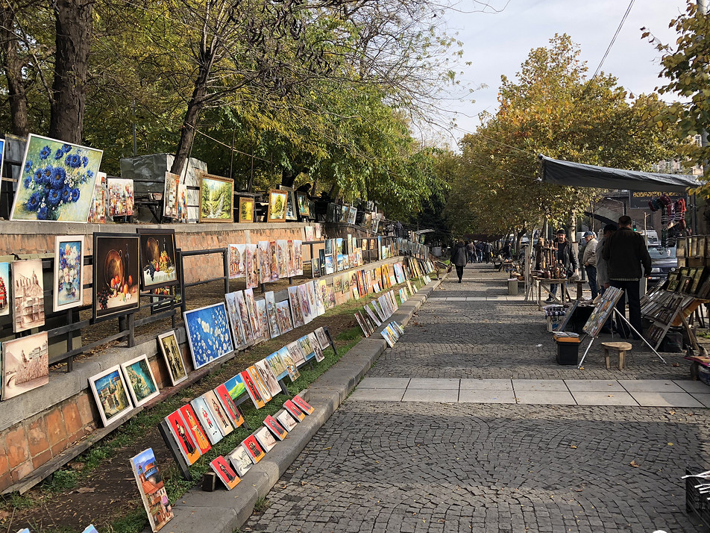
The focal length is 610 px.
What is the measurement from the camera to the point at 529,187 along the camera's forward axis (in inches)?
860

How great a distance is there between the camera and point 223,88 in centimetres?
1102

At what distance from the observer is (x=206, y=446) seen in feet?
16.2

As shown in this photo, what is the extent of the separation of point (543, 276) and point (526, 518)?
13.1 metres

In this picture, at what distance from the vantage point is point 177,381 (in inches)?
261

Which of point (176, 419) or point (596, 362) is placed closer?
point (176, 419)

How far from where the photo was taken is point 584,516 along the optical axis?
13.3ft

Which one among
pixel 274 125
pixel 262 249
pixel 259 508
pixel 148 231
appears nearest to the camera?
pixel 259 508

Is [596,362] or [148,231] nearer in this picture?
[148,231]

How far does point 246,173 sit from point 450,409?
16222mm

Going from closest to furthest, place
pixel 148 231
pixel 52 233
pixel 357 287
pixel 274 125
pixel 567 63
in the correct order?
1. pixel 148 231
2. pixel 52 233
3. pixel 274 125
4. pixel 357 287
5. pixel 567 63

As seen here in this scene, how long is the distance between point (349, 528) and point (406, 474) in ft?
3.22

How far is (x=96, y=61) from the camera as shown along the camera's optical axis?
14006 millimetres

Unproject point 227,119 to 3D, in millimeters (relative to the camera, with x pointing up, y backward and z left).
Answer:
(4141, -17095, 3589)

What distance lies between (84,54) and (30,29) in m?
6.35

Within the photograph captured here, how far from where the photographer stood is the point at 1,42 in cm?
1086

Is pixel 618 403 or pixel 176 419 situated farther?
pixel 618 403

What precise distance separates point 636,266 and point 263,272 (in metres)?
6.11

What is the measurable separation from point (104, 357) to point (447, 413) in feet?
11.5

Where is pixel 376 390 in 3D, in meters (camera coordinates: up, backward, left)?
(-1.57, -7.67, -0.27)

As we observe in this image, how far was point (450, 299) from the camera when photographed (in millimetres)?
19667

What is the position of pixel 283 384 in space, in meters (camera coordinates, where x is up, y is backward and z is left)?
(-1.36, -7.03, 0.83)

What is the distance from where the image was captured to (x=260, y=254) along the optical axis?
32.0 ft
